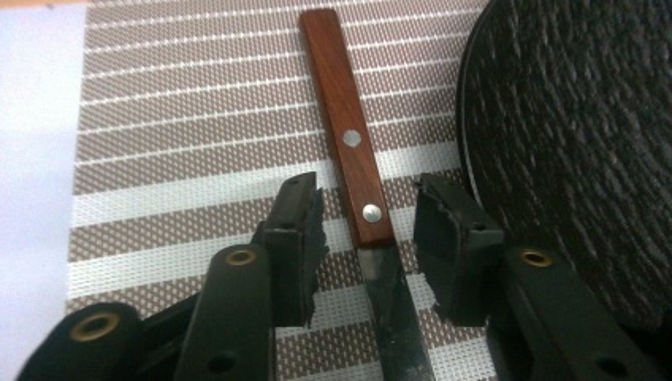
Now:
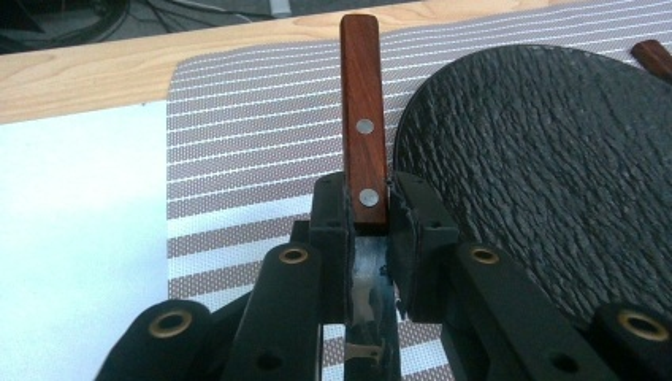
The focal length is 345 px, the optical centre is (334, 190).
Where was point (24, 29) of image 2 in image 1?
out of view
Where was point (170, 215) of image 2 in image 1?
[79, 187]
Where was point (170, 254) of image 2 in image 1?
[73, 256]
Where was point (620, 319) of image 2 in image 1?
on the gripper
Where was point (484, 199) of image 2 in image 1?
[593, 182]
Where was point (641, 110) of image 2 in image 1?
out of view
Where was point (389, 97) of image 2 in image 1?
[434, 17]
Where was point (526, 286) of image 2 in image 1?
on the gripper
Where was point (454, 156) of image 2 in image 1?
[546, 110]
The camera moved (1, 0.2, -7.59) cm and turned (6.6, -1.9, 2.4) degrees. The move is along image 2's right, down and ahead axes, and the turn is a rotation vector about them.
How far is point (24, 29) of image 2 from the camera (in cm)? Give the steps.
Match in image 1: out of view, so can't triangulate
Depth by eye: about 103.6 cm
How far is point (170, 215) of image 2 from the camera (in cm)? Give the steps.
Match in image 1: (79, 187)
Lens distortion: small
With the camera's turn undone = (79, 187) rotated by (-6.6, 1.9, -2.4) degrees = (95, 237)
Shift in x = 95 - 170 = -75 px
Pixels from centre = 95 - 334 = -239 px
Depth = (focal length * move right - pixels from centre * move ahead) / shift = (345 * 1 - (-239) * (-7.59)) / (-75) = (345 - 1814.01) / (-75) = -1469.01 / (-75) = 19.6 cm
